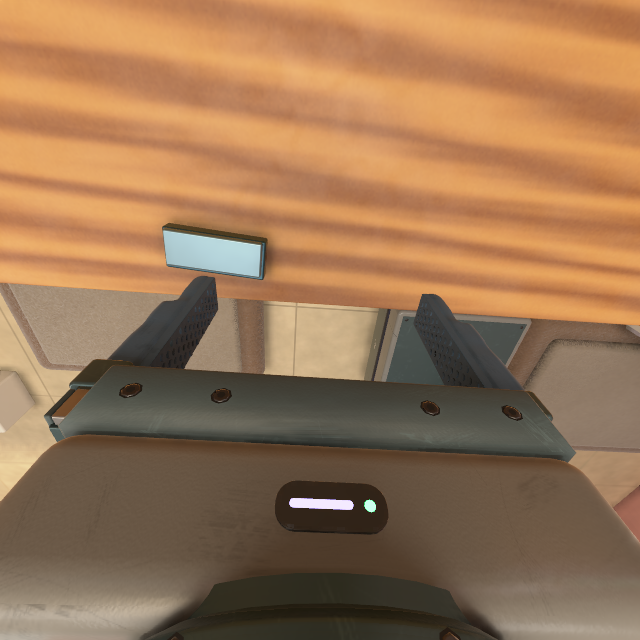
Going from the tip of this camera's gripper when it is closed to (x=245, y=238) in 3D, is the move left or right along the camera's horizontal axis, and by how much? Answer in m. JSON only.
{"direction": "left", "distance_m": 0.065}

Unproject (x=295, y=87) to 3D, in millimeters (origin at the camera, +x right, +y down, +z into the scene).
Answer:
(-18, -170, 216)

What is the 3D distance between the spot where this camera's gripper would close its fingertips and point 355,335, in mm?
1138

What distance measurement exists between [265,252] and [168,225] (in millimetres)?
86

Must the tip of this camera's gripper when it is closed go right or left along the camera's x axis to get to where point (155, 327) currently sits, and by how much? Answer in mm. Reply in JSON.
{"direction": "left", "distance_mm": 61}

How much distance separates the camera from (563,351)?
1.14 meters

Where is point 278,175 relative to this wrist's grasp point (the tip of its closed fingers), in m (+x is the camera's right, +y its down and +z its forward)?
(-0.034, -0.110, 0.083)

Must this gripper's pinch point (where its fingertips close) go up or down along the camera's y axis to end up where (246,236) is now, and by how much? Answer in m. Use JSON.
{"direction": "up", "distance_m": 0.065}

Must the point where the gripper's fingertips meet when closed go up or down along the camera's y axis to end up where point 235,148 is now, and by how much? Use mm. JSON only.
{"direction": "up", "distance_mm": 126}

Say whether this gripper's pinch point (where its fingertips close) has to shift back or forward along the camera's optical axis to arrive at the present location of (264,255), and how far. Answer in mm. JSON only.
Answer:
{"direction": "forward", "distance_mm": 106}

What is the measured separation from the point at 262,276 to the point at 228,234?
0.155 ft

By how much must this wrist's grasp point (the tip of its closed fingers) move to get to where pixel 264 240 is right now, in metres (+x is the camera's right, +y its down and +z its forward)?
(-0.049, -0.061, 0.102)

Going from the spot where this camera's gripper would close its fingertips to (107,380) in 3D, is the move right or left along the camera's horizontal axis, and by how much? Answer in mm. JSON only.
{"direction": "left", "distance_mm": 50}

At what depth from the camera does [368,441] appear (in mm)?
63

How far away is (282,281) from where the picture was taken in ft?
0.98

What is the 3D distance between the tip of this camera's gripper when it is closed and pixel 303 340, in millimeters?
1143

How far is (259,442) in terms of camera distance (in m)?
0.06

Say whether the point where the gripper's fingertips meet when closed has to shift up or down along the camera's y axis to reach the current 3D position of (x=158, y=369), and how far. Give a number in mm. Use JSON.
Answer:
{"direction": "down", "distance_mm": 23}

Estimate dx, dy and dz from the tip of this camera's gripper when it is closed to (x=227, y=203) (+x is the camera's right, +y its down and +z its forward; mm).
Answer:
(-80, -91, 94)
